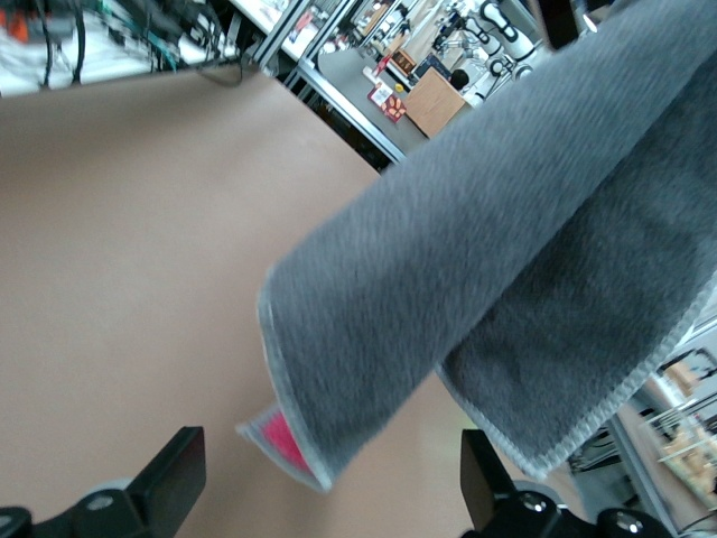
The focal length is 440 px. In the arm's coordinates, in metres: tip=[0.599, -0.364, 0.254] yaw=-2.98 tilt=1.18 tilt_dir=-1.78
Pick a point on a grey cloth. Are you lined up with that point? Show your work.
Grey cloth: at (427, 280)
Going straight down, the gripper lands at: (334, 438)
Offset right in the picture ≈ -0.018 m (as if seen from straight overhead; perspective puts the point's pixel right of the landing spot)
Offset up in the picture ≈ 0.013 m
Picture right, in the arm's axes = (cos(yaw), sin(yaw)) = (cos(-2.98), sin(-2.98)) = (-0.987, -0.161)
Picture up, in the arm's axes = (-sin(yaw), cos(yaw)) = (0.161, -0.987)
Move = offset right × picture right + offset up × picture up = -0.018 × (-0.987, -0.161) + 0.013 × (0.161, -0.987) = (0.020, -0.010) m
Target = tip + move = (0.599, -0.364) + (0.020, -0.010) = (0.619, -0.374) m
Length of the move = √(0.020² + (-0.010)²) = 0.022 m
Lined up (within 0.02 m)? 0.022 ≥ 0.02, so no
